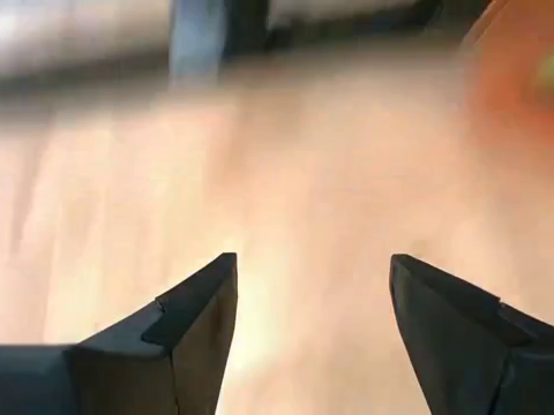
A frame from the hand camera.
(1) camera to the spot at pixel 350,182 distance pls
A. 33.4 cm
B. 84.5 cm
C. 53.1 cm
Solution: A. 33.4 cm
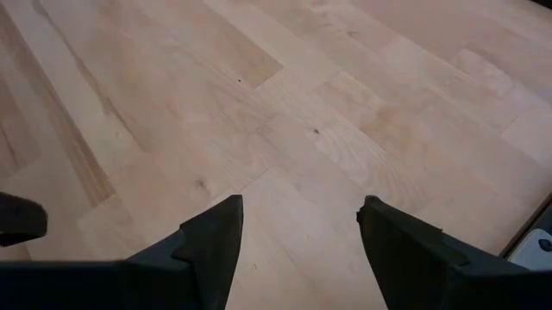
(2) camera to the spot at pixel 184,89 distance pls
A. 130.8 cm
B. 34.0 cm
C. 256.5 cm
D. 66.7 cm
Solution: B. 34.0 cm
